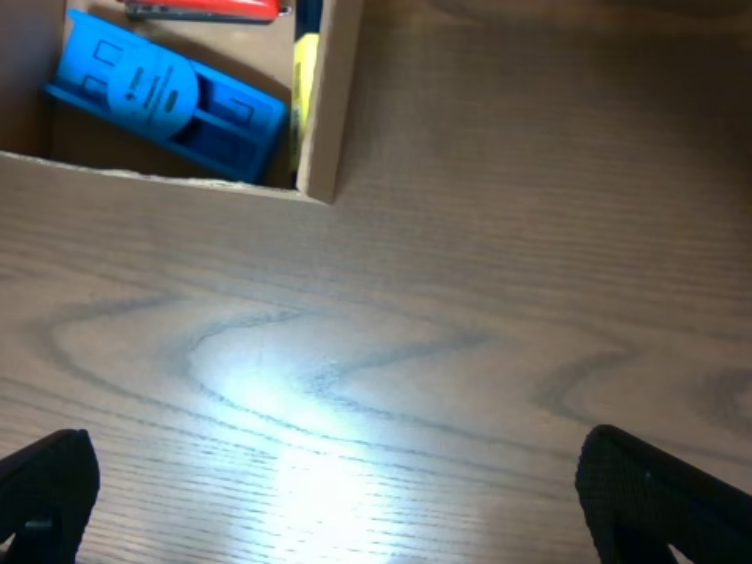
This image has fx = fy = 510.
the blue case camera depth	29 cm.
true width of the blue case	5 cm.
